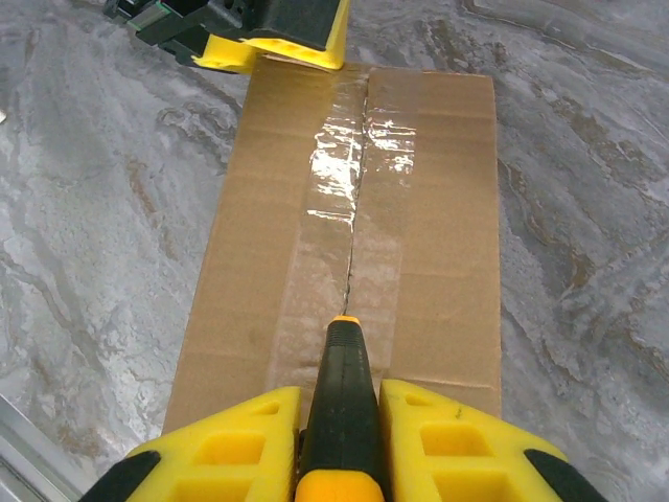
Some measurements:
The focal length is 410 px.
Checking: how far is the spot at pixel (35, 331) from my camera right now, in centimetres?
34.2 centimetres
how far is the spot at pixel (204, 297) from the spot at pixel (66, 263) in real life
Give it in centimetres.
26.2 centimetres
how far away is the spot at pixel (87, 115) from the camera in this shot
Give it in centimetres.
41.3 centimetres
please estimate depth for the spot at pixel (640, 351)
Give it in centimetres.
32.3 centimetres
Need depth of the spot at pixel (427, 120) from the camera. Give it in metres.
0.210 metres
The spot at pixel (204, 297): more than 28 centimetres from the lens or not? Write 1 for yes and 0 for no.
0
